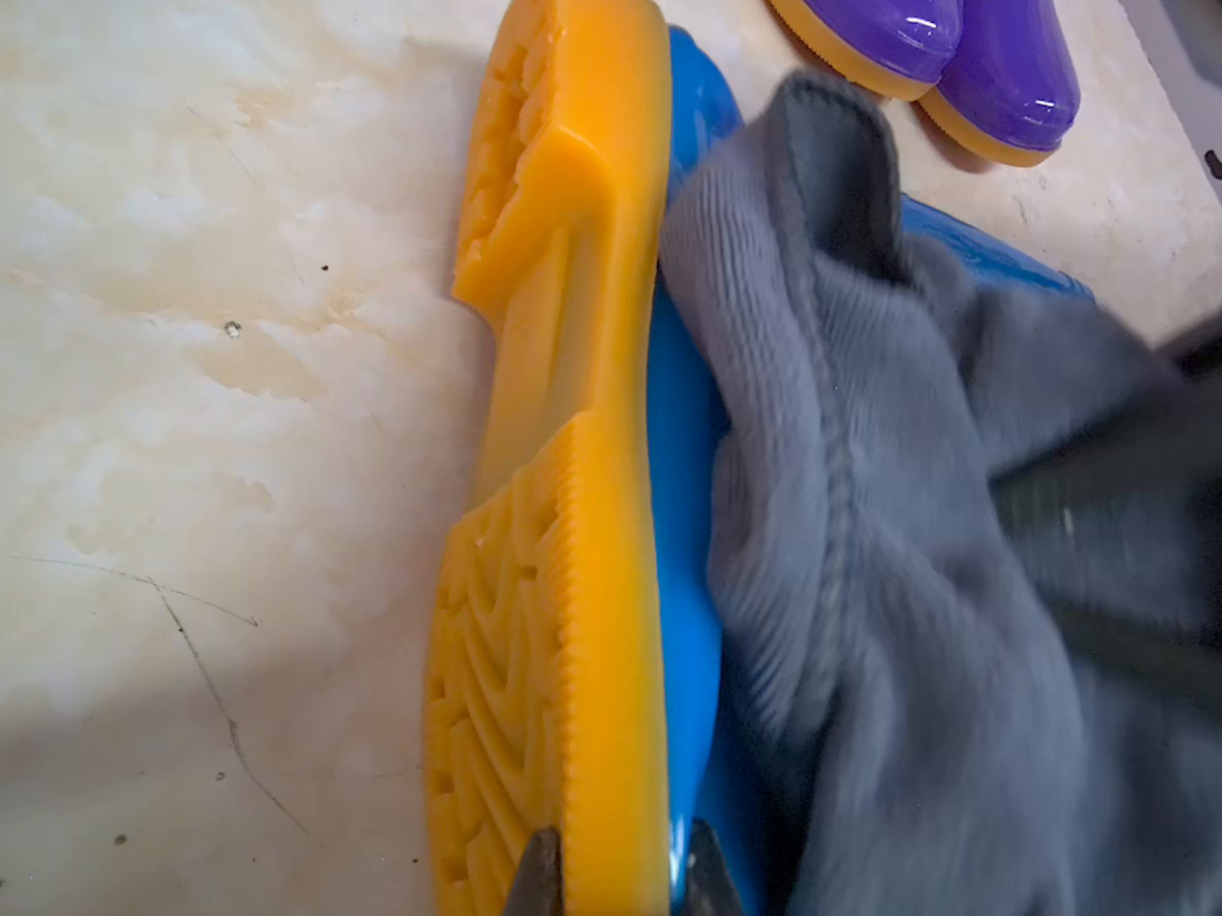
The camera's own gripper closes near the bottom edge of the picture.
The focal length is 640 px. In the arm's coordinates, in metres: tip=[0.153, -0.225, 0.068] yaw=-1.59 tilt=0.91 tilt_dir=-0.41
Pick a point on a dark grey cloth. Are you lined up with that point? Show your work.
Dark grey cloth: at (925, 602)
Spot straight below the gripper: (606, 873)
Error right in the picture ≈ 0.040 m
Error up in the picture ≈ 0.036 m
Picture right, in the arm's axes = (cos(yaw), sin(yaw)) = (cos(-1.59), sin(-1.59)) = (-0.019, -1.000)
Picture up, in the arm's axes = (-sin(yaw), cos(yaw)) = (1.000, -0.019)
Move = error right * picture right + error up * picture up = 0.040 * (-0.019, -1.000) + 0.036 * (1.000, -0.019) = (0.035, -0.041) m
New position = tip + move = (0.153, -0.225) + (0.035, -0.041) = (0.188, -0.266) m
Length of the move = sqrt(0.035^2 + (-0.041)^2) = 0.054 m
Lined up (within 0.02 m)? 0.054 >= 0.02, so no
